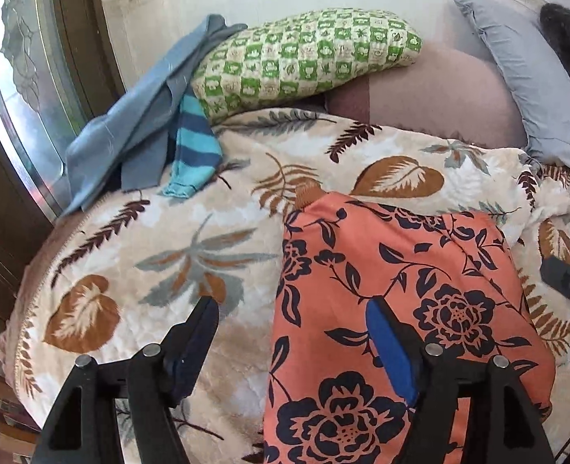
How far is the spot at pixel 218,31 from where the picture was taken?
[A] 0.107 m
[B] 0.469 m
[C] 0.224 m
B
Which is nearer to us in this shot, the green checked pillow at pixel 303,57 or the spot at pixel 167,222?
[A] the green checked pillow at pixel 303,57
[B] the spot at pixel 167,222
B
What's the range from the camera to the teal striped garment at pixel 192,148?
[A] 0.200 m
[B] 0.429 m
B
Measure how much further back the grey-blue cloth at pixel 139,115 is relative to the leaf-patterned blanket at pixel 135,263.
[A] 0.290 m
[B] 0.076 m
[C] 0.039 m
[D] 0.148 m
B
